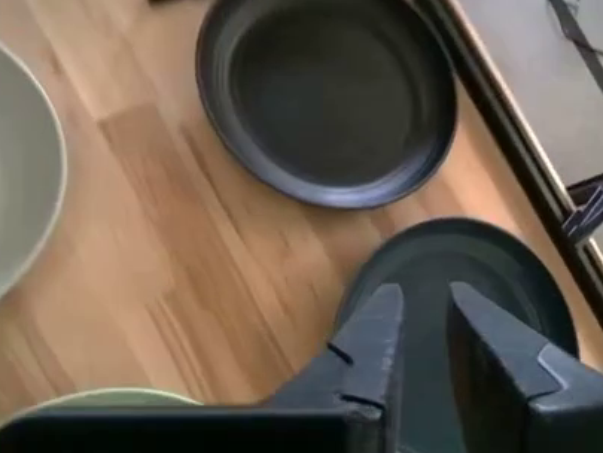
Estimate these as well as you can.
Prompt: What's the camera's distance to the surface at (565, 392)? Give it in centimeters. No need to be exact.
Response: 6 cm

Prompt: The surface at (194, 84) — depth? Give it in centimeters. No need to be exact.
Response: 35 cm

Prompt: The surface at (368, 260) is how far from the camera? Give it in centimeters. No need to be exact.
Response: 33 cm

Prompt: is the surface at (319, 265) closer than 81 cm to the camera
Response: yes

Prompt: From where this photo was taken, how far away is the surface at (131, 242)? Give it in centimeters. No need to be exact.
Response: 32 cm

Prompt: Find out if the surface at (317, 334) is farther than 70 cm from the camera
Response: no

